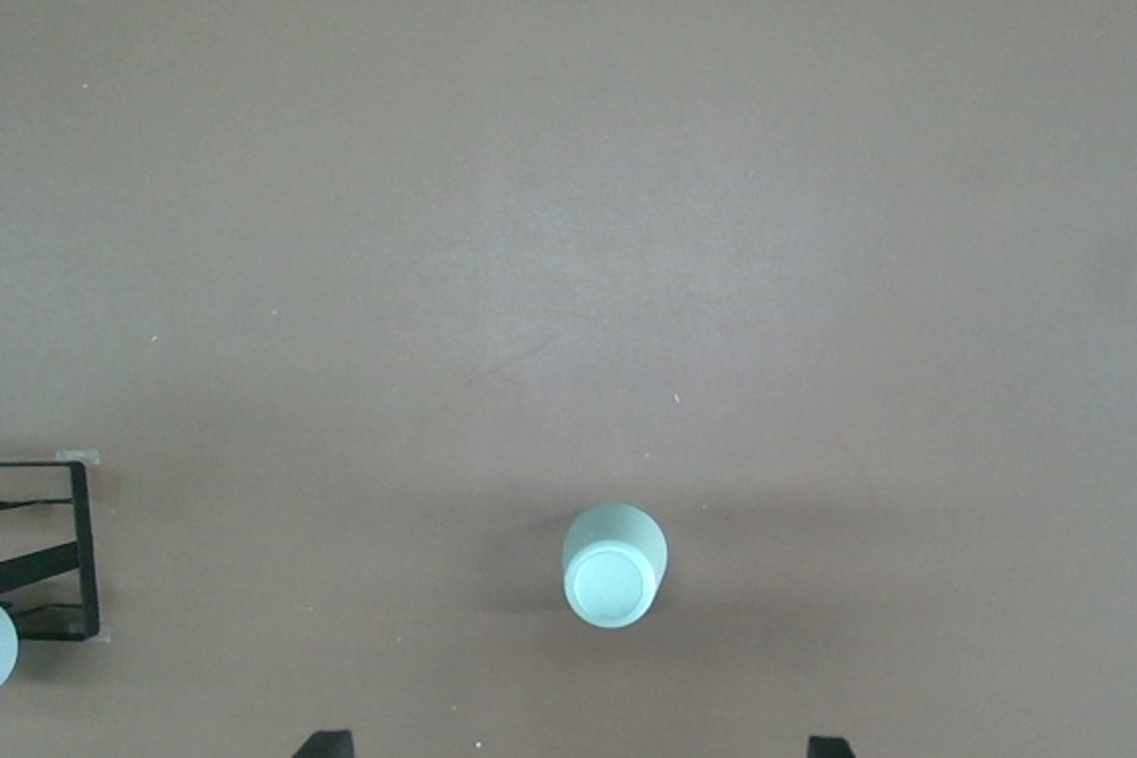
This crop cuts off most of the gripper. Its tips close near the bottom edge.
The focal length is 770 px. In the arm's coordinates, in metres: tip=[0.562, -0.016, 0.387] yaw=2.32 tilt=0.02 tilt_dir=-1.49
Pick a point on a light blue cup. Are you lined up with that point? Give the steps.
Light blue cup: pixel (616, 542)
Spot straight below the gripper: (627, 501)
Error right in the image ≈ -0.005 m
Error up in the image ≈ -0.013 m
Image right, in the arm's axes = (cos(yaw), sin(yaw)) = (cos(2.32), sin(2.32)) = (-0.681, 0.732)
Image up, in the arm's axes = (-sin(yaw), cos(yaw)) = (-0.732, -0.681)
Move = error right × image right + error up × image up = -0.005 × (-0.681, 0.732) + (-0.013) × (-0.732, -0.681) = (0.013, 0.005) m
Target = tip + move = (0.562, -0.016) + (0.013, 0.005) = (0.575, -0.011) m
Length of the move = √(0.013² + 0.005²) = 0.014 m
Lined up (within 0.02 m)? 0.014 < 0.02, so yes
